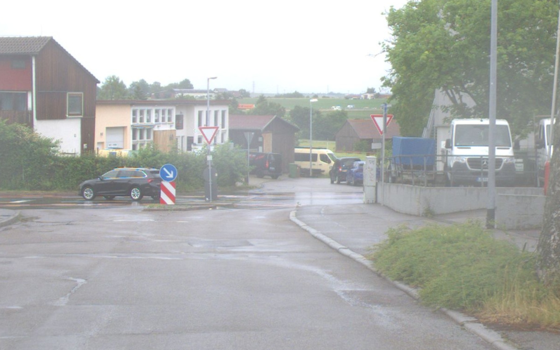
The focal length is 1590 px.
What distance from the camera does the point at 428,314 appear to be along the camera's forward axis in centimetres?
1613

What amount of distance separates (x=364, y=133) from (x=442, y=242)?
119 ft

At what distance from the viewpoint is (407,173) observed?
160 ft

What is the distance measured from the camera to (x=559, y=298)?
15.0 metres

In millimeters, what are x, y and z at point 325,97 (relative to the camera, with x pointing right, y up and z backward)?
(1651, 2762, -57000)

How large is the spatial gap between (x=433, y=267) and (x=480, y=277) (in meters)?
2.65

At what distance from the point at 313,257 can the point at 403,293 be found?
21.3ft

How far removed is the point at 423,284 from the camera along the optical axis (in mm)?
19310

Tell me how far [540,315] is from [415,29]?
44572 millimetres

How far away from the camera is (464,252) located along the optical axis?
66.0 feet

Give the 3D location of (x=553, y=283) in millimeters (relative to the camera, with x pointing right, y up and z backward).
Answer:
(2660, -1050, -15339)

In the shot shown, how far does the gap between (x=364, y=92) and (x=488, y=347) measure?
143 ft

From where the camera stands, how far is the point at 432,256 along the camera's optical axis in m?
20.0

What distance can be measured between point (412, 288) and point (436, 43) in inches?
1400

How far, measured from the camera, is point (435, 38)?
2145 inches

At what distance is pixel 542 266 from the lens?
15.9m

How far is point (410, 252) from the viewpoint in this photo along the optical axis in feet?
70.4

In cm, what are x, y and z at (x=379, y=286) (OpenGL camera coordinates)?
(125, -139, -1987)
